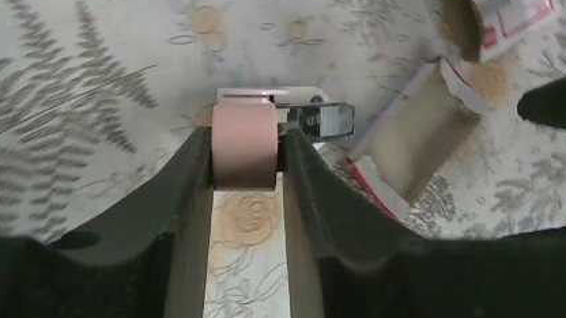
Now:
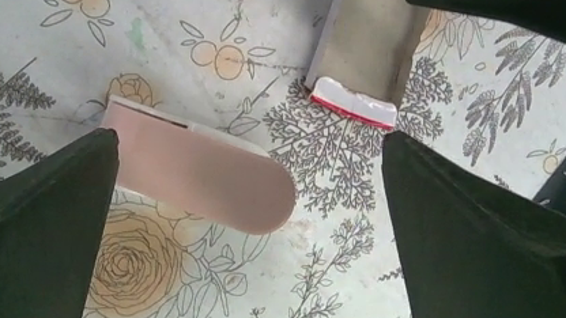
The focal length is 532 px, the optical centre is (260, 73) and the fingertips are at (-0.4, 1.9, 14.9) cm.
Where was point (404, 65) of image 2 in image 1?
[423, 177]
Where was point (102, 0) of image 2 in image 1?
[221, 39]
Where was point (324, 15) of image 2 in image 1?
[378, 114]
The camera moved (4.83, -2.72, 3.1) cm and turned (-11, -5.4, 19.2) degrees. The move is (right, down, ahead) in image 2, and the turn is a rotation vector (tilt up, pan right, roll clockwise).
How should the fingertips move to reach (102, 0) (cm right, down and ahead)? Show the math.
In image 1: (221, 39)
Lens distortion: small
Without the rotation = (221, 39) rotated by (11, 5.4, -19.2) degrees = (243, -57)
Shift in x = 243 - 102 = 141 px
Pixels from centre = 243 - 260 = -17 px
Depth = (focal length * move right - pixels from centre * move ahead) / shift = (532 * 4.83 - (-17) * 3.1) / 141 = (2569.56 - (-52.7)) / 141 = 2622.26 / 141 = 18.6 cm
Right of the camera = (x - centre x) * depth / focal length = (102 - 260) * 18.6 / 532 = -5.5 cm
Down from the camera = (y - centre y) * depth / focal length = (0 - 73) * 18.6 / 532 = -2.6 cm
Offset = (right, down, depth) - fingertips = (-5.5, -2.6, 18.6) - (-0.4, 1.9, 14.9) = (-5.1, -4.5, 3.7) cm
Would the fingertips close on that exact spot? no
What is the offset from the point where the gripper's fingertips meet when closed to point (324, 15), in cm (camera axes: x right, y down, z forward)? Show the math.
In image 1: (378, 114)
Lens distortion: small
Without the rotation = (378, 114) rotated by (11, 5.4, -19.2) degrees = (423, -38)
Shift in x = 423 - 324 = 99 px
Pixels from centre = 423 - 260 = 163 px
Depth = (focal length * move right - pixels from centre * move ahead) / shift = (532 * 4.83 - 163 * 3.1) / 99 = (2569.56 - 505.3) / 99 = 2064.26 / 99 = 20.9 cm
Right of the camera = (x - centre x) * depth / focal length = (324 - 260) * 20.9 / 532 = 2.5 cm
Down from the camera = (y - centre y) * depth / focal length = (15 - 73) * 20.9 / 532 = -2.3 cm
Offset = (right, down, depth) - fingertips = (2.5, -2.3, 20.9) - (-0.4, 1.9, 14.9) = (2.9, -4.2, 6.0) cm
Would the fingertips close on that exact spot? no
